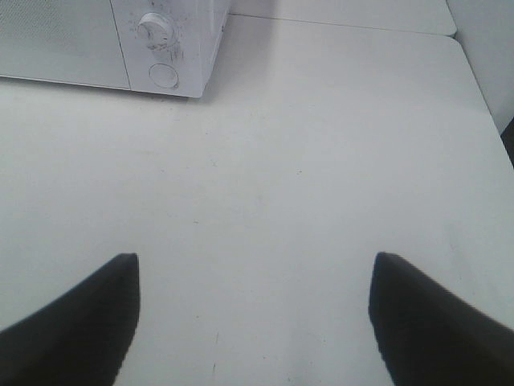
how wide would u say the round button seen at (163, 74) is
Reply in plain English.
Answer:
3.5 cm
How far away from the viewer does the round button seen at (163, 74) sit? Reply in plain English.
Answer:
I'd estimate 49.3 cm.
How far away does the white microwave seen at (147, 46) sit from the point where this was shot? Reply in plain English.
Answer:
I'd estimate 44.5 cm.
